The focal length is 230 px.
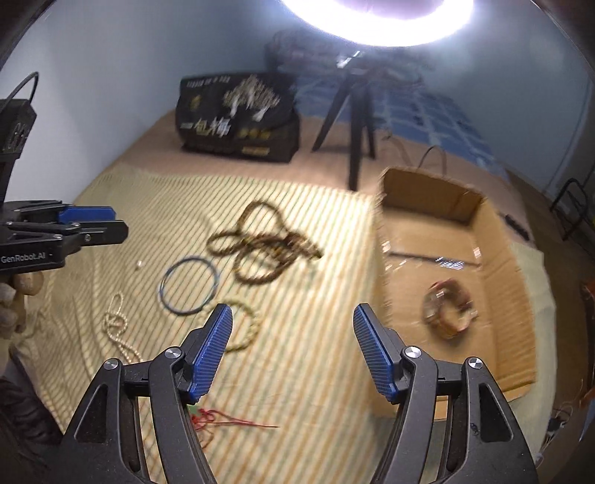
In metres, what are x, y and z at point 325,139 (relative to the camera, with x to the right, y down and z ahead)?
(0.066, -0.213, 0.415)

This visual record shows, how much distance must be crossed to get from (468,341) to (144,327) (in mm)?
346

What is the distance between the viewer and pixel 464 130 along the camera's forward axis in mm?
592

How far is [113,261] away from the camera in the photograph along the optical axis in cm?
24.4

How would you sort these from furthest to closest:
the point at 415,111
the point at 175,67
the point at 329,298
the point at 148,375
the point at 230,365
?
the point at 415,111 > the point at 175,67 > the point at 329,298 > the point at 230,365 > the point at 148,375

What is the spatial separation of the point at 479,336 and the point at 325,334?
0.588 ft

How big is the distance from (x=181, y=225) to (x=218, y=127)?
18.4cm

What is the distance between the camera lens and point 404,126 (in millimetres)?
517

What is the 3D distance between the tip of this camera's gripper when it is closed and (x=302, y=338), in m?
0.081

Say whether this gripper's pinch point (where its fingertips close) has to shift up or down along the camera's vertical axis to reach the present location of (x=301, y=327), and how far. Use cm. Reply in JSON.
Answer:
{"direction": "down", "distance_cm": 3.7}

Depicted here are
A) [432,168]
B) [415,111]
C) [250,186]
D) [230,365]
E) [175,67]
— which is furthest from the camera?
[415,111]

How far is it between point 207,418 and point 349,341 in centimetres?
14.8

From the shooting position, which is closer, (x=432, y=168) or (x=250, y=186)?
(x=250, y=186)

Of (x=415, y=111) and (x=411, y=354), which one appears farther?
(x=415, y=111)

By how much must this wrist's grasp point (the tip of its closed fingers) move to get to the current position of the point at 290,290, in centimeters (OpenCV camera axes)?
(-0.3, 0.6, 9.5)

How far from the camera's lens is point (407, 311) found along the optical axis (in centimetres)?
20.2

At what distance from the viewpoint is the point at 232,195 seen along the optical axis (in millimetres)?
310

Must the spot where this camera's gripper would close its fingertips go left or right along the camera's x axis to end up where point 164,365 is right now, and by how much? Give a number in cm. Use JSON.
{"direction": "left", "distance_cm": 4.6}

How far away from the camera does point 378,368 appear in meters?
0.076

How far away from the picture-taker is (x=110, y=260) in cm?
24.5

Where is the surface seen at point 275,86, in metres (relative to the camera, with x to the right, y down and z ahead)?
(-0.026, -0.244, 0.286)

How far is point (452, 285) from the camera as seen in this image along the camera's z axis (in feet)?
0.655

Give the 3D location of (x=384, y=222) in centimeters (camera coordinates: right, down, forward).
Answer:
(11.4, -3.1, 26.7)

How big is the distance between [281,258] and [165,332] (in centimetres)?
14.7

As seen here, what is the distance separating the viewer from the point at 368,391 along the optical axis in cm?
16.3

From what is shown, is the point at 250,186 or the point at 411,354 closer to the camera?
the point at 411,354

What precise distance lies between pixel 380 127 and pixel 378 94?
37.8cm
